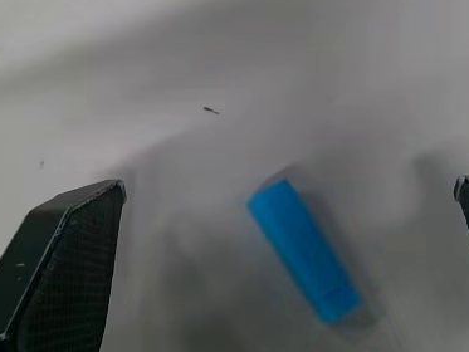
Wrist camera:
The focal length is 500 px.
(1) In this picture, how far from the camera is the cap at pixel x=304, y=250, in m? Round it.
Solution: 0.11
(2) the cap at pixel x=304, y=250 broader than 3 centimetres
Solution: no
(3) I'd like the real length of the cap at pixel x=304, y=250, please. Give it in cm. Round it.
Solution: 3
